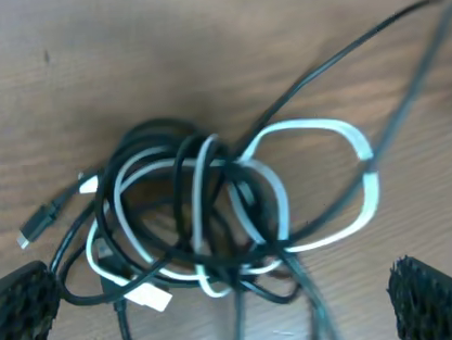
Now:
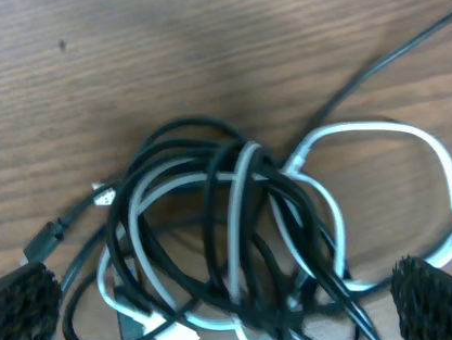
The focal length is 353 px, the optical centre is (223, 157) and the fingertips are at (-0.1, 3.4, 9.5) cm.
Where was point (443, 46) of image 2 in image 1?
[364, 61]
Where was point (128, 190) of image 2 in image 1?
[112, 173]
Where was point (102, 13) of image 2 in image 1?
[82, 31]
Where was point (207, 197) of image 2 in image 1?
[175, 179]
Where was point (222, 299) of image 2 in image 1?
[187, 253]
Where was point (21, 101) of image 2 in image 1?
[10, 107]
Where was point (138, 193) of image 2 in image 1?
[120, 175]
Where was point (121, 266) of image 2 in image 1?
[107, 235]
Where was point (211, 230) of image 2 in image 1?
[180, 207]
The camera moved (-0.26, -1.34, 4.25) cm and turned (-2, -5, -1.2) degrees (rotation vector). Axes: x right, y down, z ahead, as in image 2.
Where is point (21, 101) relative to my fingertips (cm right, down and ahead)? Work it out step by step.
Same point in image 1: (10, 107)
Lens distortion: small
Without the rotation = (10, 107) rotated by (2, 5, 1.2) degrees = (50, 93)
Parallax in x = 50 − 21 = 29 px
Pixels from centre = 50 − 223 = -173 px
Depth = (focal length × move right − pixels from centre × move ahead) ÷ parallax = (353 × (-0.26) − (-173) × 4.25) ÷ 29 = (-91.78 − (-735.25)) ÷ 29 = 643.47 ÷ 29 = 22.2 cm
Right of the camera ≈ -12.9 cm
Down from the camera ≈ -3.5 cm
Offset = (right, down, depth) − fingertips = (-12.9, -3.5, 22.2) − (-0.1, 3.4, 9.5) = (-12.8, -6.9, 12.7) cm
Would closing now pinch that exact spot? no
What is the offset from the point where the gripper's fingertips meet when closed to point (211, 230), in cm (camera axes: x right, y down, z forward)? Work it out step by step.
Same point in image 1: (180, 207)
Lens distortion: small
Without the rotation = (180, 207) rotated by (2, 5, 1.2) degrees = (210, 194)
Parallax in y = 194 − 230 = -36 px
Pixels from centre = 194 − 157 = 37 px
Depth = (focal length × move down − pixels from centre × move ahead) ÷ parallax = (353 × (-1.34) − 37 × 4.25) ÷ (-36) = (-473.02 − 157.25) ÷ (-36) = -630.27 ÷ (-36) = 17.5 cm
Right of the camera = (x − centre x) × depth ÷ focal length = (211 − 223) × 17.5 ÷ 353 = -0.6 cm
Down from the camera = (y − centre y) × depth ÷ focal length = (230 − 157) × 17.5 ÷ 353 = 3.6 cm
Offset = (right, down, depth) − fingertips = (-0.6, 3.6, 17.5) − (-0.1, 3.4, 9.5) = (-0.5, 0.2, 8.0) cm
Would closing now pinch that exact spot? no
